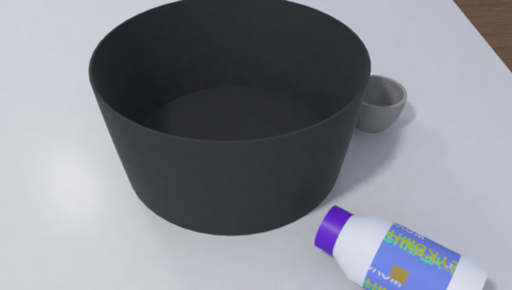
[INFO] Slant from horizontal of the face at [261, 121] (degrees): 0
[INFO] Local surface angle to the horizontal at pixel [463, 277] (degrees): 7
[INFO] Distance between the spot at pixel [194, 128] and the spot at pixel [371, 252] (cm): 19.9
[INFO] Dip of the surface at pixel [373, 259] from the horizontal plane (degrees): 47
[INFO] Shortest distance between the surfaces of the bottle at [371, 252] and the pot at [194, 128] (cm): 2.0
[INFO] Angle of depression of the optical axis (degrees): 42
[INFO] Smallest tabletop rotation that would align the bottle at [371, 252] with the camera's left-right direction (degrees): 36
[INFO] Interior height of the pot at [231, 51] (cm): 9.1
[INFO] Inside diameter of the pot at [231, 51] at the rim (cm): 19.3
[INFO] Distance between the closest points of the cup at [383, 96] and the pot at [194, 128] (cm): 1.0
